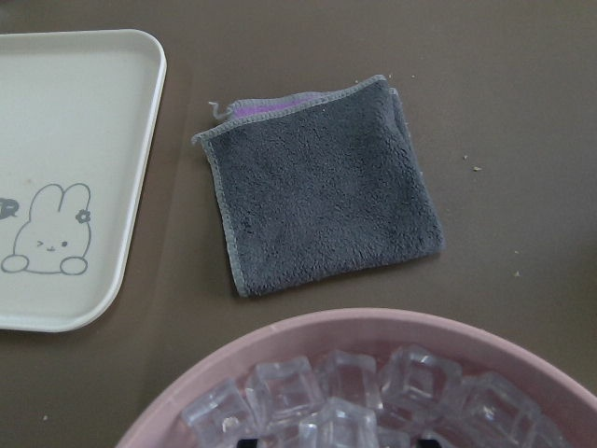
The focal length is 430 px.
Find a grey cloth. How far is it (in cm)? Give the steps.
Pixel: (322, 195)
Endpoints: (219, 206), (414, 157)
Size in pixels = √((414 − 219)² + (206 − 157)²) = 201 px
Physical size ≈ 12.3 cm
Depth = focal length × physical size ÷ size in pixels = 430 × 12.3 ÷ 201 = 26.3 cm
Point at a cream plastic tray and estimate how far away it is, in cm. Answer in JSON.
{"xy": [81, 91], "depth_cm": 32.2}
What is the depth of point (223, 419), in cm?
16.8
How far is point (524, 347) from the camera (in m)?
0.23
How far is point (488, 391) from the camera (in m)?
0.16
